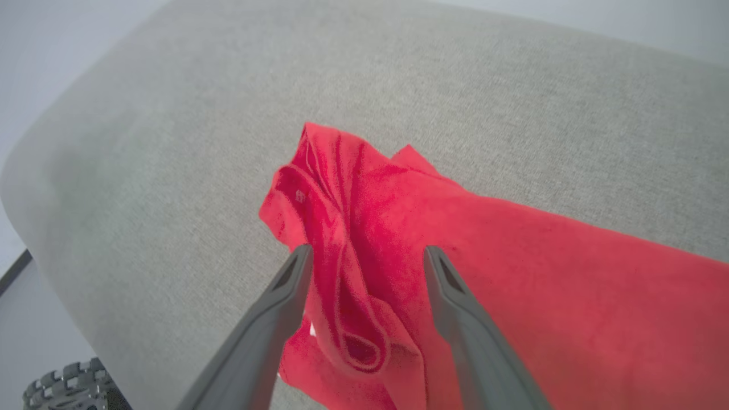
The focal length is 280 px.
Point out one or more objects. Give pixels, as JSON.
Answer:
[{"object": "garment", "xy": [512, 285]}]

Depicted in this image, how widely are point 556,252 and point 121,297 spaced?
0.317m

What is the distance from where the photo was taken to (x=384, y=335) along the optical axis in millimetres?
134

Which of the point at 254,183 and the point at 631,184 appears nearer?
the point at 631,184

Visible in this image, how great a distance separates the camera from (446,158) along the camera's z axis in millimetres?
203

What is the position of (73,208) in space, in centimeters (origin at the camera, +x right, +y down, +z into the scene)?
(-30.7, 0.3, 28.8)

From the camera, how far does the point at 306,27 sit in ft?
1.089

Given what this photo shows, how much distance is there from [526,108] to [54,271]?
447 mm

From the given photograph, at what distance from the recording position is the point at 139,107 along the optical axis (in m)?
0.328

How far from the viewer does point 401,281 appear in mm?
156

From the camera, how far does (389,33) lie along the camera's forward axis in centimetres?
29.4

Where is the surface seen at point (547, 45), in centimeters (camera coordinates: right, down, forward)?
(16.7, -14.5, 24.8)

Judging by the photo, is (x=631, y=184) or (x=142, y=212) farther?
(x=142, y=212)

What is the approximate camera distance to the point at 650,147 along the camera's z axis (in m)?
0.181

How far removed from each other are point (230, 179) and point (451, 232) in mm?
185

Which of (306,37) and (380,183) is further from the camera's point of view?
(306,37)

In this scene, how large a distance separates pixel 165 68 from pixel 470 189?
410mm

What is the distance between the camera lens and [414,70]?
0.835ft
